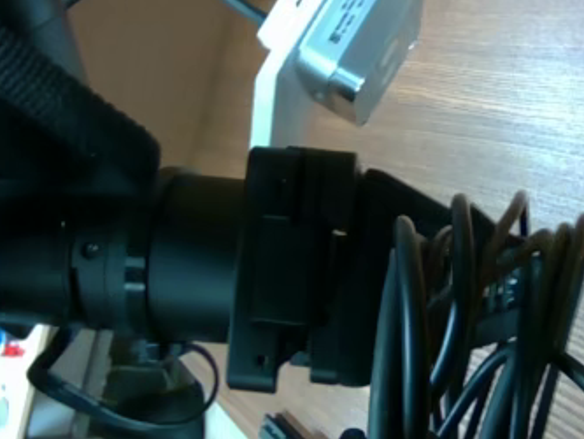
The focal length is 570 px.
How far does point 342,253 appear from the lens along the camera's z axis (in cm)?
16.2

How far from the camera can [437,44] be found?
1.684 feet

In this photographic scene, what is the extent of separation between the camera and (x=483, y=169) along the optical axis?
17.51 inches

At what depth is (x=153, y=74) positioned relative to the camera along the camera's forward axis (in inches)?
34.20

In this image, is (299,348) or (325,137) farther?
(325,137)

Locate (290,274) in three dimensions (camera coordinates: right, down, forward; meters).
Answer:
(0.000, 0.014, 0.148)

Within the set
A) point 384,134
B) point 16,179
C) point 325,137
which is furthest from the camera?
point 325,137

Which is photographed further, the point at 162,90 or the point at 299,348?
the point at 162,90

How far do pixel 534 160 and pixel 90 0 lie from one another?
0.641 metres

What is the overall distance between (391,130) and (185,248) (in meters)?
0.407

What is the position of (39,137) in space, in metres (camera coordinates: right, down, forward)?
(-0.066, -0.022, 0.167)

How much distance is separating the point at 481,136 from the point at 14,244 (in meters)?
0.366

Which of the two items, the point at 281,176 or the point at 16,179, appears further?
the point at 16,179

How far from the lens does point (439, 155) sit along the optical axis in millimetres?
487

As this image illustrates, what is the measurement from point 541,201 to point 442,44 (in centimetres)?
19.0

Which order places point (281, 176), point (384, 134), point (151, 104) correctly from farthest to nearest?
point (151, 104) > point (384, 134) > point (281, 176)

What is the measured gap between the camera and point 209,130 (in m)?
0.879

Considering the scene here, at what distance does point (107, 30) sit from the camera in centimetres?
82.7

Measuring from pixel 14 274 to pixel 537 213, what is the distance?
0.335 metres

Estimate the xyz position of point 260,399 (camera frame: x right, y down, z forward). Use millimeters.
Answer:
(-34, 206, 658)

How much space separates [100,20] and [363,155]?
1.477 feet

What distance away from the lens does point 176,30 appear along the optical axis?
2.848 ft

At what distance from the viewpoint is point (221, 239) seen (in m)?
0.170
